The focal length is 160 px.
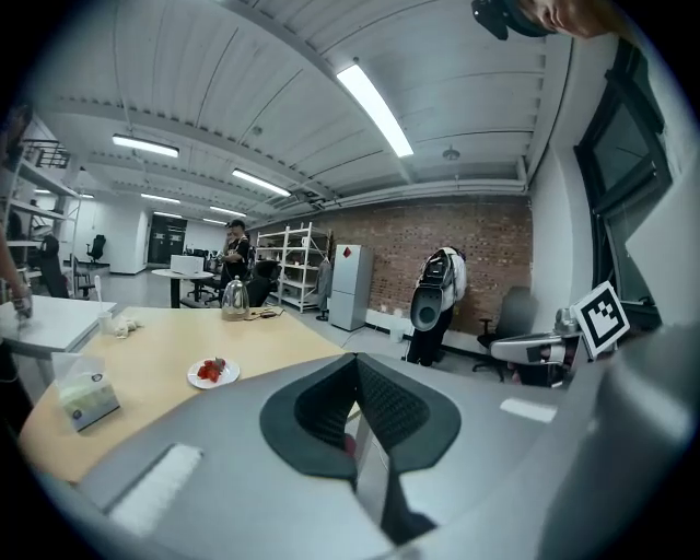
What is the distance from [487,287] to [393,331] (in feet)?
5.304

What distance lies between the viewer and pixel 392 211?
297.7 cm

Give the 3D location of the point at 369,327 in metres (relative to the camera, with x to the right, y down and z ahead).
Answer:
(0.322, 1.027, 3.116)

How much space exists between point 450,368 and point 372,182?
133.84 inches

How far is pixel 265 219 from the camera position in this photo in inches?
201.19

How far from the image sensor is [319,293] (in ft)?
10.406

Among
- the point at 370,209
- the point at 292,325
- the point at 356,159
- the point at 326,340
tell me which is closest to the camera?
the point at 326,340

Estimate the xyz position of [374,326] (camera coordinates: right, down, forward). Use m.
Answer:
(0.422, 0.990, 3.064)

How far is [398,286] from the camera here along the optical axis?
2857 mm

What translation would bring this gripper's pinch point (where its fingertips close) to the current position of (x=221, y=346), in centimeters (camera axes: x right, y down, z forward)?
(-49.8, 21.3, 38.1)

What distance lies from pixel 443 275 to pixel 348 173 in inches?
96.97

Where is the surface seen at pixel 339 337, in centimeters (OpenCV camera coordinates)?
(-20.8, 99.5, 251.8)

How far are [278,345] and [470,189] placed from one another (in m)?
2.786

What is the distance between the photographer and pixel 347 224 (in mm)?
3568

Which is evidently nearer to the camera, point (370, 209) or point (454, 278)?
point (454, 278)

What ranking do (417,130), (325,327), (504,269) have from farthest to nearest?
(325,327) → (504,269) → (417,130)

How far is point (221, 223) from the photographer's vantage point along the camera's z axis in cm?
453.5

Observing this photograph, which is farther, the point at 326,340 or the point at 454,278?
the point at 454,278

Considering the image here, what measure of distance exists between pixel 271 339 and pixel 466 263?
2672 millimetres

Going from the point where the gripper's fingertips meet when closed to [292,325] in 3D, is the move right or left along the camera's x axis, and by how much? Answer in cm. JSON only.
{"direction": "left", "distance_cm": 33.7}

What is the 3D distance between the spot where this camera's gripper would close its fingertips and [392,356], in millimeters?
2287

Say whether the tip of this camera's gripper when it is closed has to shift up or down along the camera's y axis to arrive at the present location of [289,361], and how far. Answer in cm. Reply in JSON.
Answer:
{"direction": "down", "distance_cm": 24.8}

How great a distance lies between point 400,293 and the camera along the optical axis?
9.288 ft

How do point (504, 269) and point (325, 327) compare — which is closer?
point (504, 269)

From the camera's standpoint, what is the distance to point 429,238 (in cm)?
258.0

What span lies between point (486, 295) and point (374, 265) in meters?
1.974

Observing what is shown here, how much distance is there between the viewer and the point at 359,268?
2.748 m
